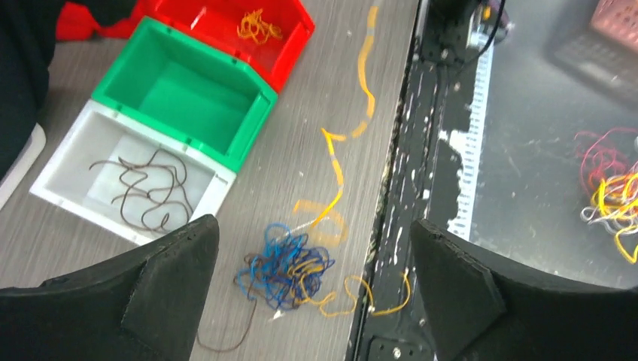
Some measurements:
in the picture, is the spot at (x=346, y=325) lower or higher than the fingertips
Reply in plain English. In the picture, the spot at (x=346, y=325) appears lower than the fingertips.
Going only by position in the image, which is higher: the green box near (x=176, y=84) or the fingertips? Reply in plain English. In the image, the green box near (x=176, y=84) appears higher than the fingertips.
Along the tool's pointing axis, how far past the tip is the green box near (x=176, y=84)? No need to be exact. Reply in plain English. Along the gripper's pointing direction, the green box lies ahead of the fingertips by 32 cm.
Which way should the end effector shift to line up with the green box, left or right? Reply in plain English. To line up with the green box, the gripper must shift left.
